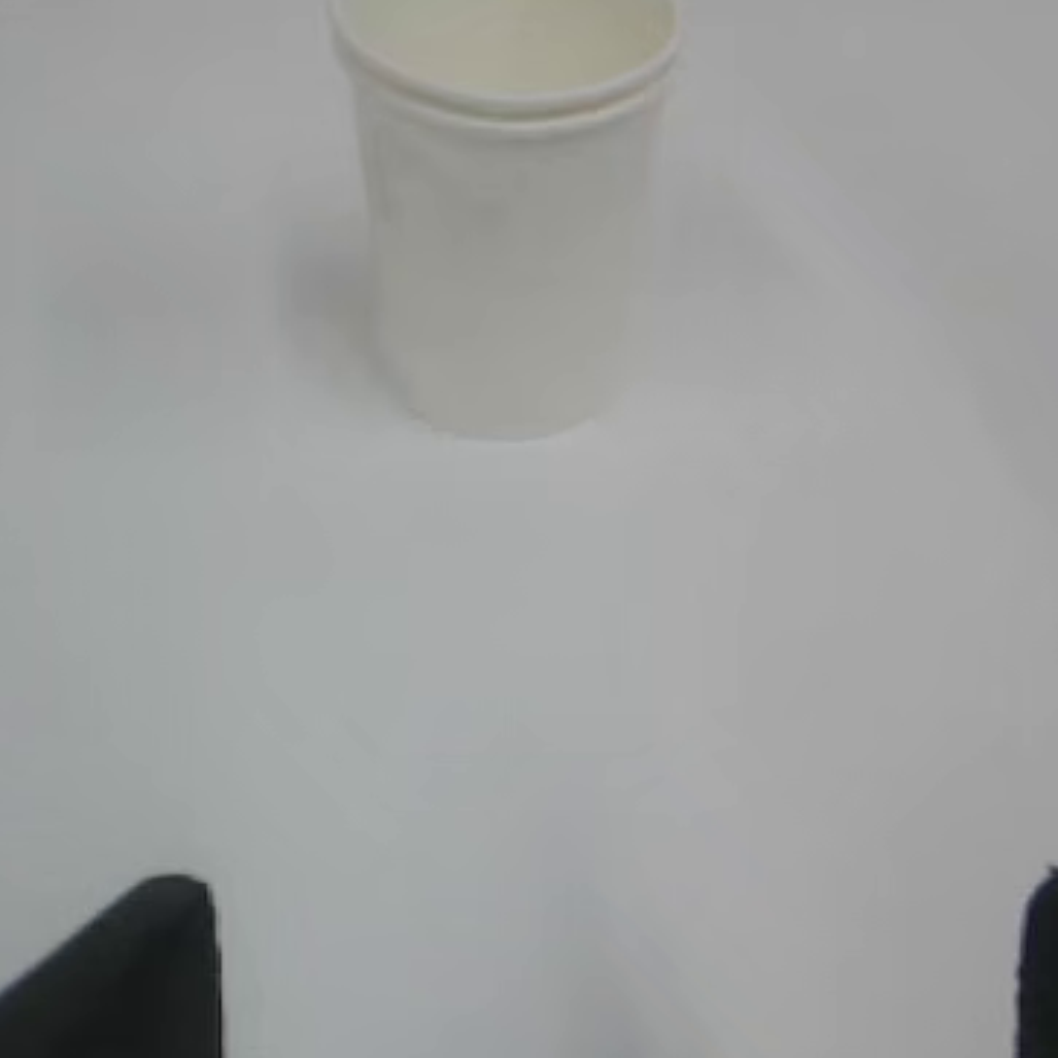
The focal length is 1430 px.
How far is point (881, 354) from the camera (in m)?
0.348
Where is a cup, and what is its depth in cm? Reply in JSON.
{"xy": [511, 187], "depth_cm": 26.4}
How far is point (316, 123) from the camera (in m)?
0.409
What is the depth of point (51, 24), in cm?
43.9
